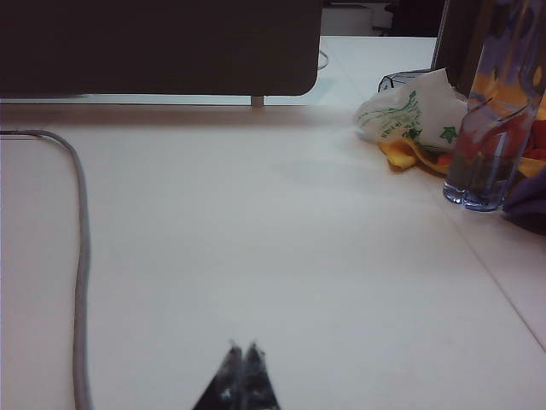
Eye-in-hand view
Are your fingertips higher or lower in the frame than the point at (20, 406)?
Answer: higher
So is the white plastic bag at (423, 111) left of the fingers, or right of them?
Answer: right
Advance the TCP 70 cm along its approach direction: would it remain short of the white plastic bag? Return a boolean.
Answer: false
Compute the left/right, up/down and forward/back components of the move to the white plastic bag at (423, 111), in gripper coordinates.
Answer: 16.7 cm to the right, 6.0 cm down, 37.3 cm forward
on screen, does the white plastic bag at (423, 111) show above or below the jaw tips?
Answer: above
